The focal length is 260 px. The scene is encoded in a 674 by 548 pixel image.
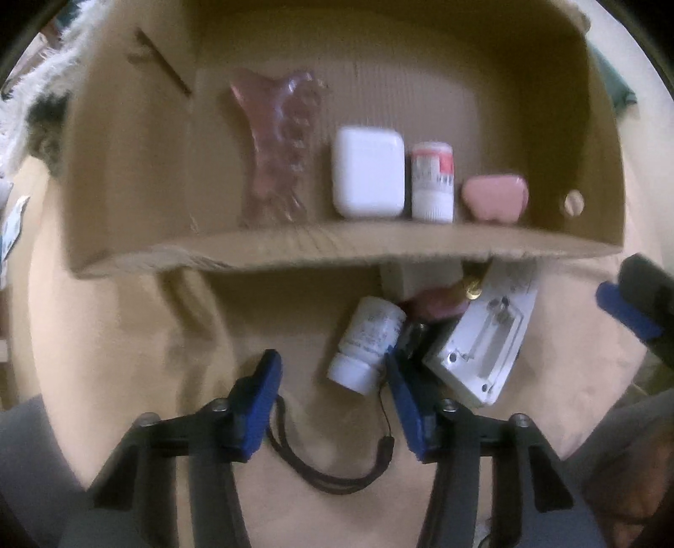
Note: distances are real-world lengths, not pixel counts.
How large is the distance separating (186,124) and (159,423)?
0.495 feet

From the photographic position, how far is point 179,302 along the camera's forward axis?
12.5 cm

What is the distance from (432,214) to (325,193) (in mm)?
62

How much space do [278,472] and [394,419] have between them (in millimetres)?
73

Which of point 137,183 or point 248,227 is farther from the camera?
point 248,227

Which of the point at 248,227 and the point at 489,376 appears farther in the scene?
the point at 248,227

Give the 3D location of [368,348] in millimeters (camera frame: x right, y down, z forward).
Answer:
(16, 30, 118)

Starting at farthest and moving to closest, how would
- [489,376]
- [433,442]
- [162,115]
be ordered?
[489,376] > [162,115] > [433,442]

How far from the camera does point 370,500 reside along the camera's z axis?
0.119 meters

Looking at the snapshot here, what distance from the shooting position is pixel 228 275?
0.428 ft

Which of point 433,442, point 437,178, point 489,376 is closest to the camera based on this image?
point 433,442

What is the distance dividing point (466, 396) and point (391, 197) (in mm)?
110

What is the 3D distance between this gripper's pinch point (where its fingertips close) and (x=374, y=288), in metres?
0.041

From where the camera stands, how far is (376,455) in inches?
4.95

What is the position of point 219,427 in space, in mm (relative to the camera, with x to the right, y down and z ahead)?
(-35, 44, 66)

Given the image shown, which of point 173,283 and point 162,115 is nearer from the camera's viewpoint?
point 162,115

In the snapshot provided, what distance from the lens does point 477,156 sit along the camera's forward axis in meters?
0.152

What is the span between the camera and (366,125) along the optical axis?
138mm

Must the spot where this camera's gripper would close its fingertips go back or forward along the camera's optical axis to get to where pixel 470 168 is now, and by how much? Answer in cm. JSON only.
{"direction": "forward", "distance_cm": 2.2}

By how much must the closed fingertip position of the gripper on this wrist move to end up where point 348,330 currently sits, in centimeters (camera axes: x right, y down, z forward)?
(0.8, -1.2, -0.3)

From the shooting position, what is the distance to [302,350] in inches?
5.12

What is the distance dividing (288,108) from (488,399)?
190 mm

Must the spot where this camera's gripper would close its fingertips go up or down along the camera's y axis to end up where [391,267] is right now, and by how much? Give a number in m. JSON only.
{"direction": "up", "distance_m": 0.044}

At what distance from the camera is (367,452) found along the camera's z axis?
0.125 m

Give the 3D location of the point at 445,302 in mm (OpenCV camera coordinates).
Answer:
(56, 9, 121)

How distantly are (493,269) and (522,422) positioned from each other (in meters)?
0.097

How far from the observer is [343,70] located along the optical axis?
0.405 ft
